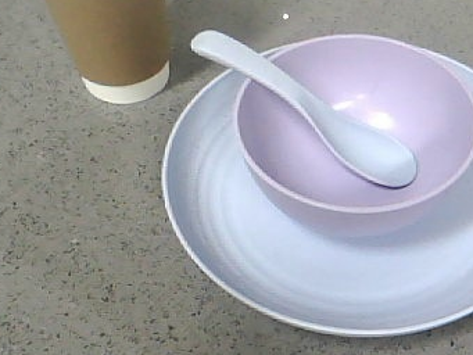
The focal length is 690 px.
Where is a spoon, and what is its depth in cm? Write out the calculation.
Location: (365, 149)
Edges: (191, 41), (413, 179)
Apparent span = √((413 - 191)² + (179 - 41)²) = 261 px
Actual span ≈ 14.9 cm
Distance = focal length × actual span / apparent span = 690 × 14.9 / 261 = 39.4 cm
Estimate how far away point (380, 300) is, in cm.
37.1
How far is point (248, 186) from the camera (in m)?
0.41
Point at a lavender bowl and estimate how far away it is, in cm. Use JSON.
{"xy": [387, 82], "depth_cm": 42.2}
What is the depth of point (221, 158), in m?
0.42
